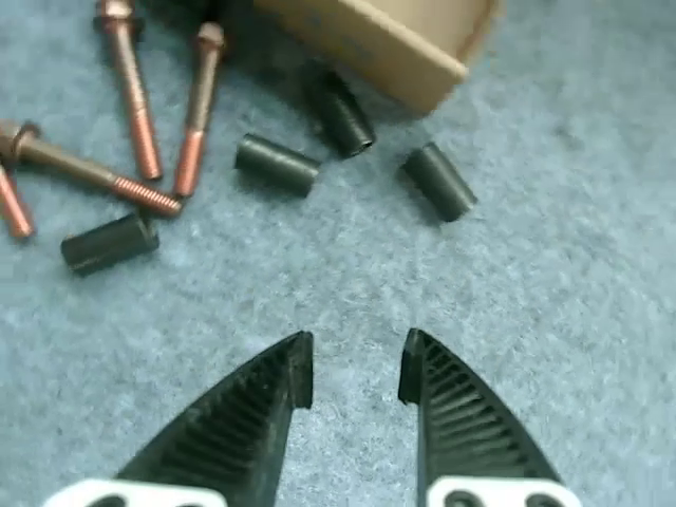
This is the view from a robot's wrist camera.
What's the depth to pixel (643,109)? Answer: About 9.5 inches
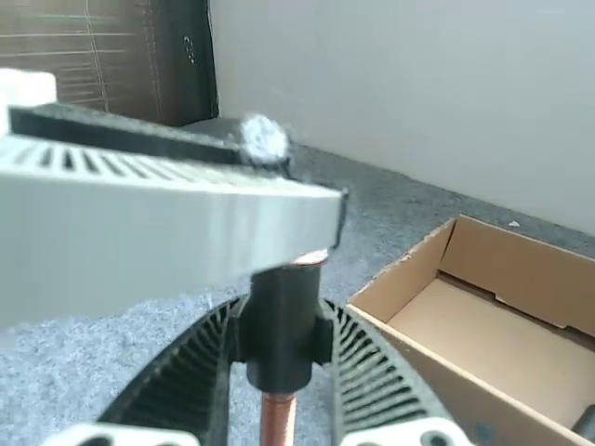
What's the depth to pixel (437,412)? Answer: About 3.1 inches
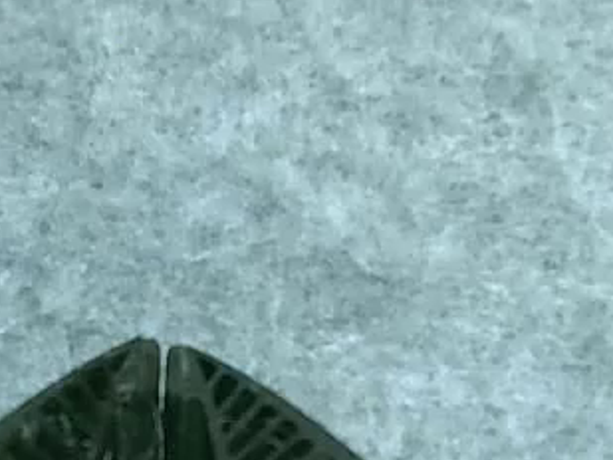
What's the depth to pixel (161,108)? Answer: About 5.6 inches
